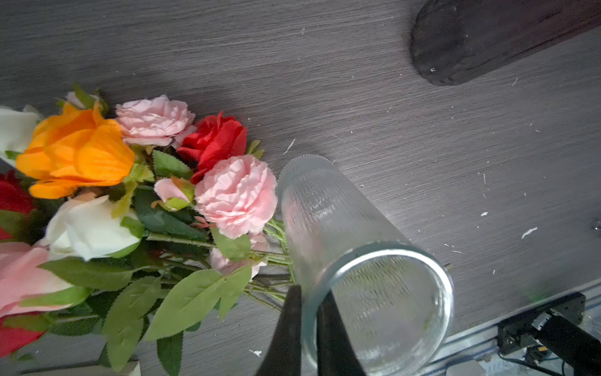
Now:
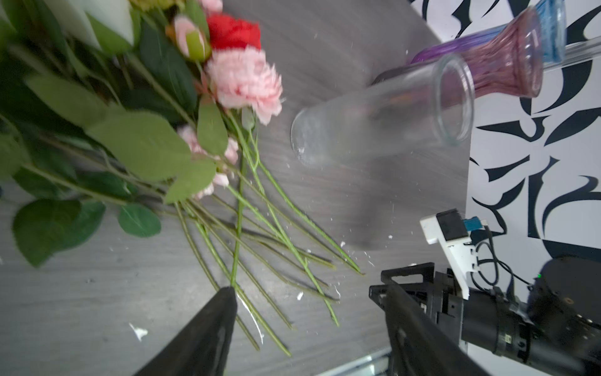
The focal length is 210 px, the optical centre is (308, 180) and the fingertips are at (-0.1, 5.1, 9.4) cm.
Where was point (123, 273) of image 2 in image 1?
[231, 326]
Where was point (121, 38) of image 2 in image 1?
[130, 245]
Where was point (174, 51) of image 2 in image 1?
[167, 212]
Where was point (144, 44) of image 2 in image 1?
[147, 224]
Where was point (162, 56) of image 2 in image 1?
[162, 221]
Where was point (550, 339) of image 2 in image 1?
out of view
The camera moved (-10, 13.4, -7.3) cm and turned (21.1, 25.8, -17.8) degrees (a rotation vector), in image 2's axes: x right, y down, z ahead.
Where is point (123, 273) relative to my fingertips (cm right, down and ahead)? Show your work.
In image 1: (231, 326)
Lens distortion: small
With the camera's turn undone = (231, 326) rotated by (-21.1, -25.8, 17.8) degrees = (-159, 559)
Parallax in y = 559 − 273 = 286 px
Pixels from centre = 559 − 180 = 379 px
Depth = (focal length × move down − pixels from centre × move ahead) / parallax = (210 × 13.4 − 379 × (-7.3)) / 286 = (2814 − (-2766.7)) / 286 = 5580.7 / 286 = 19.5 cm
Right of the camera ≈ -17.2 cm
Down from the camera ≈ 8.1 cm
Offset = (right, down, depth) − fingertips = (-17.2, 8.1, 19.5) − (-0.1, 5.1, 9.4) = (-17.1, 3.0, 10.1) cm
If I closed now, would that point be between the fingertips? no
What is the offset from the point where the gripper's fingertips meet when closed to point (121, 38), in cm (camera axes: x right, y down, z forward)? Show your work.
In image 1: (130, 245)
Lens distortion: small
With the camera's turn undone = (130, 245) rotated by (-21.1, -25.8, 17.8) degrees = (-352, 304)
Parallax in x = -352 − 121 = -473 px
Pixels from centre = -352 − 308 = -660 px
Depth = (focal length × move right − pixels from centre × move ahead) / parallax = (210 × (-10) − (-660) × (-7.3)) / (-473) = (-2100 − 4818) / (-473) = -6918 / (-473) = 14.6 cm
Right of the camera ≈ -13.0 cm
Down from the camera ≈ -9.2 cm
Offset = (right, down, depth) − fingertips = (-13.0, -9.2, 14.6) − (-0.1, 5.1, 9.4) = (-12.9, -14.3, 5.2) cm
If I closed now, would that point be between the fingertips? no
